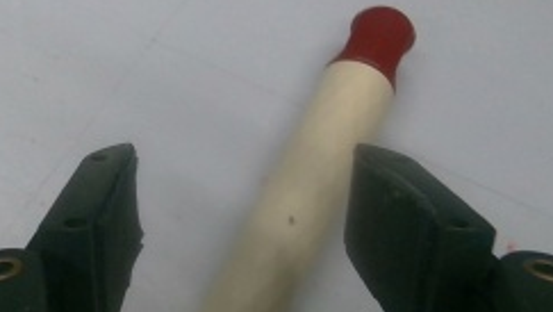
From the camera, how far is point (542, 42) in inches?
7.94

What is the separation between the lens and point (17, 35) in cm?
17.2

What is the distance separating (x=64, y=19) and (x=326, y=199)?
11.8cm

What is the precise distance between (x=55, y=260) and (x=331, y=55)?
0.139m

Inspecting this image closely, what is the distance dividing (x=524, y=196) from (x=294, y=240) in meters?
0.080

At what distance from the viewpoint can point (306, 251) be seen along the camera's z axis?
13.6 centimetres

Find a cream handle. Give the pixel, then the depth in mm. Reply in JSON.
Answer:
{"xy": [281, 237], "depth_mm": 134}

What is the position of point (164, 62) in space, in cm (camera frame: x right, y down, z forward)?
(-4.0, -3.3, 17.5)

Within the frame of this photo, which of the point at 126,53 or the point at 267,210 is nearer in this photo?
the point at 267,210

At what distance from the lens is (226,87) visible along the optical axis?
0.173 metres

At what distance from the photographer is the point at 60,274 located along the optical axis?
0.067 m

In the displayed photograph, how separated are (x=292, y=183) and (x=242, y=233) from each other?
2.0 cm

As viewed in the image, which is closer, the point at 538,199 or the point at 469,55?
the point at 538,199

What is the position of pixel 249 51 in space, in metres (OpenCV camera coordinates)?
(-0.011, -0.038, 0.182)

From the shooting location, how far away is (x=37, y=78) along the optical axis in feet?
0.539

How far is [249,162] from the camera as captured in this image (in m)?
0.160

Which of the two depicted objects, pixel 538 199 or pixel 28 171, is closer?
pixel 28 171

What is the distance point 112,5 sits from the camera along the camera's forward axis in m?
0.184
